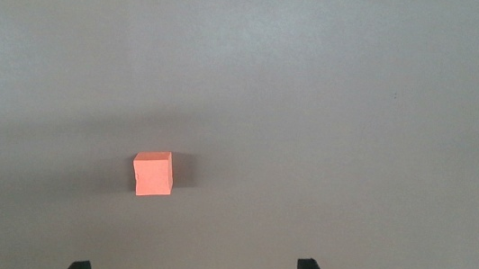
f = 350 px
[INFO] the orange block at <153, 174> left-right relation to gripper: left
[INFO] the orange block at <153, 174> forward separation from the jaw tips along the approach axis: 42cm
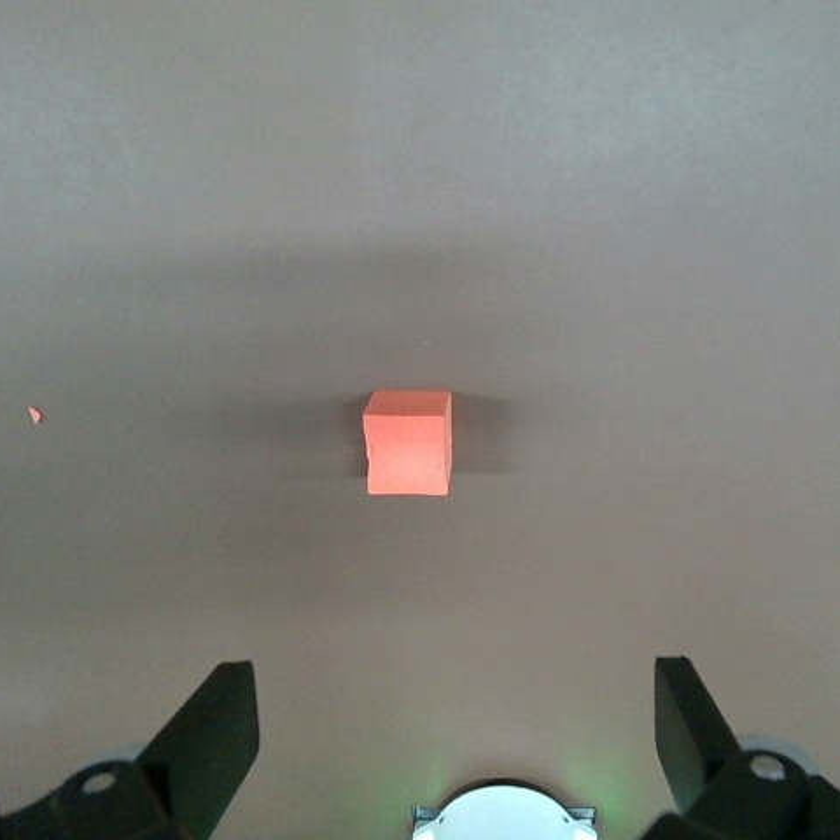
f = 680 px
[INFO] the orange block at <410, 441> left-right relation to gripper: left
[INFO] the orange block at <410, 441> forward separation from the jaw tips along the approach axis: 32cm
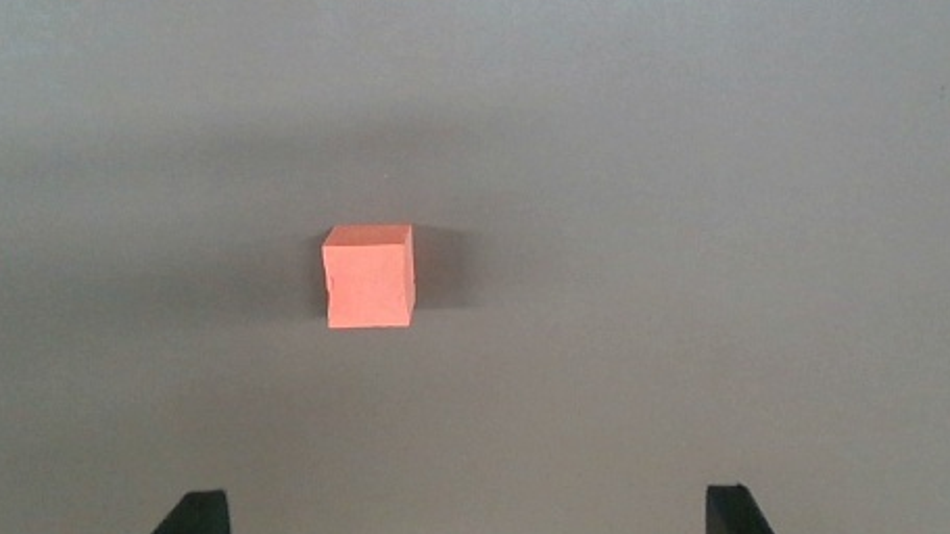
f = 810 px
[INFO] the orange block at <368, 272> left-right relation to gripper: left
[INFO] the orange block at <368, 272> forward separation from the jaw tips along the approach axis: 41cm
